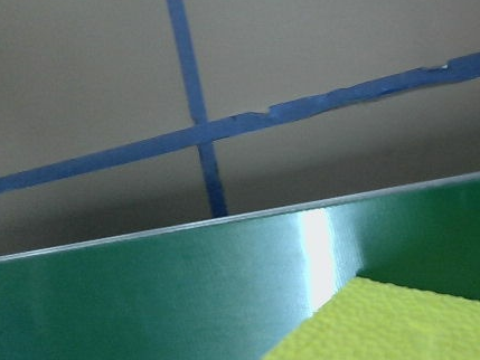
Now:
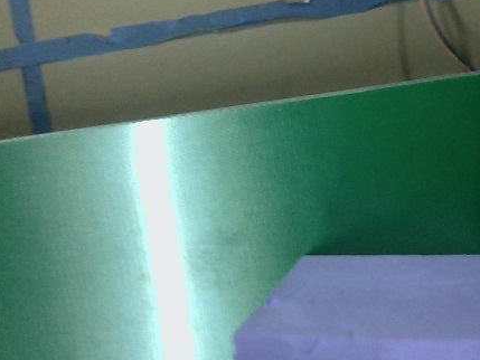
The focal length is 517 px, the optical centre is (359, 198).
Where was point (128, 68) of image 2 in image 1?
[284, 140]
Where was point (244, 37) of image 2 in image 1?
[387, 105]
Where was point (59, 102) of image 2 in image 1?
[229, 172]
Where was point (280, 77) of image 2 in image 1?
[422, 140]
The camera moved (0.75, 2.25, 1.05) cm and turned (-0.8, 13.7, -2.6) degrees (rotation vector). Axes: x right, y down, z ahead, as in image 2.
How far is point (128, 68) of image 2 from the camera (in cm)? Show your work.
Match in image 1: (284, 140)
Lens distortion: small
Corrected for the turn = (284, 140) rotated by (0.8, -13.7, 2.6) degrees = (154, 122)
Shift in y = 122 - 68 = 54 px
Pixels from centre = 122 - 198 = -76 px
Depth = (focal length * move down - pixels from centre * move ahead) / shift = (517 * 2.25 - (-76) * 1.05) / 54 = (1163.25 - (-79.8)) / 54 = 1243.05 / 54 = 23.0 cm
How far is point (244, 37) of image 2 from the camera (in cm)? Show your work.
Match in image 1: (387, 105)
Lens distortion: small
Corrected for the turn = (387, 105) rotated by (0.8, -13.7, 2.6) degrees = (267, 95)
Shift in y = 95 - 37 = 58 px
Pixels from centre = 95 - 198 = -103 px
Depth = (focal length * move down - pixels from centre * move ahead) / shift = (517 * 2.25 - (-103) * 1.05) / 58 = (1163.25 - (-108.15)) / 58 = 1271.4 / 58 = 21.9 cm
